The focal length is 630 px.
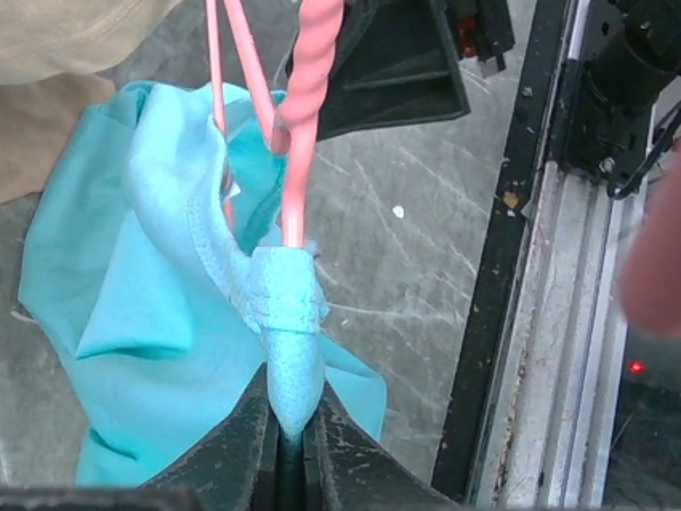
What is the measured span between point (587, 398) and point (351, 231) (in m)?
0.217

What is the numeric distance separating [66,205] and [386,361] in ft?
0.818

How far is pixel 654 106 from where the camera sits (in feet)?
1.891

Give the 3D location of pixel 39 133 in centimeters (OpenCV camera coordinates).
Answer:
(-23.0, -9.3, 47.1)

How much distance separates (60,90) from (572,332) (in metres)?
0.440

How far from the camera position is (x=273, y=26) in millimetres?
554

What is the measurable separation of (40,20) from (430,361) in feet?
1.082

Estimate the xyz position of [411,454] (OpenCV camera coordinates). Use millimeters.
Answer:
(50, 140, 437)

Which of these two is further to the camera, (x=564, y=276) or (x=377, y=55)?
(x=564, y=276)

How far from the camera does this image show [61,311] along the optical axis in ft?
1.272

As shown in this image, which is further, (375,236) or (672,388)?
(672,388)

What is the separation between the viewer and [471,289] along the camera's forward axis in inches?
19.39

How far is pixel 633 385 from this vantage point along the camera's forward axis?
0.939m

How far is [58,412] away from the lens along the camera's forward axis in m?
0.406

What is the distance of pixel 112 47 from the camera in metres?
0.289

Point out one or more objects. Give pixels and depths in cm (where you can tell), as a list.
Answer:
- t-shirt (143,282)
- raised cloth (310,74): 10.1 cm

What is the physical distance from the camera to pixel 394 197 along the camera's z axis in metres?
0.511

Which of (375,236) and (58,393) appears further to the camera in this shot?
(375,236)
